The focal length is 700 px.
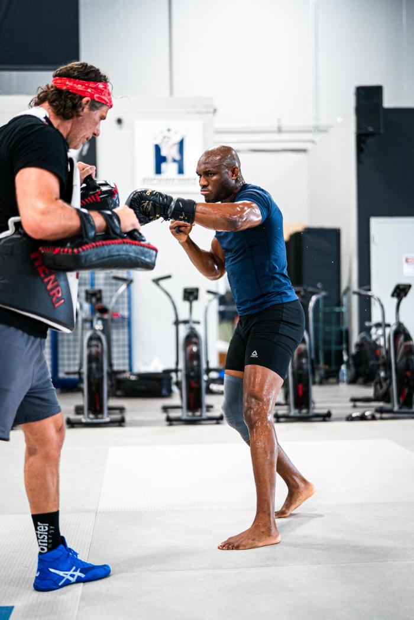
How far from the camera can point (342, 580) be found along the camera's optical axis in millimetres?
2465

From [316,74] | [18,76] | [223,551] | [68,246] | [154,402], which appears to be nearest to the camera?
[68,246]

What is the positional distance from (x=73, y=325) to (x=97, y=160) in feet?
26.4

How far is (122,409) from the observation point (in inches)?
279

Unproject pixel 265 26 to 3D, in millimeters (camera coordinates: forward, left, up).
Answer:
(12594, -1049, 5108)

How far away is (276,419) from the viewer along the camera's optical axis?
6.61 m

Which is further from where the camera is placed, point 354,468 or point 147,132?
point 147,132

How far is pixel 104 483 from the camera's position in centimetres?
409

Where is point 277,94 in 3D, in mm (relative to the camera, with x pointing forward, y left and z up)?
(13086, -1312, 4035)

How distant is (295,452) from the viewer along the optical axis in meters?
4.95

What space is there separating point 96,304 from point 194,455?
8.31 feet

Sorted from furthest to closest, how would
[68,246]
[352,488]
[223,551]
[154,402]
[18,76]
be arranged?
[18,76], [154,402], [352,488], [223,551], [68,246]

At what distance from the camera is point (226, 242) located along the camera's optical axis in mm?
3145

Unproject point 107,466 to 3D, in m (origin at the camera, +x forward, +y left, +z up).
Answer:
(4.58, 0.65, -1.02)

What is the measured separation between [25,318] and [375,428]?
175 inches

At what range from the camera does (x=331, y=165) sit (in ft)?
39.4

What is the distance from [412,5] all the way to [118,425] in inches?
375

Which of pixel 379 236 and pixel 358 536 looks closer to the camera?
pixel 358 536

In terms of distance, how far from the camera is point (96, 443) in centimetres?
550

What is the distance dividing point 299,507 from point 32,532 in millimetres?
1296

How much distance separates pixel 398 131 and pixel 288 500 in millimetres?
7511

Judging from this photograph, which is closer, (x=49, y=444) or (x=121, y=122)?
(x=49, y=444)

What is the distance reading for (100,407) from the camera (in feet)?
21.4
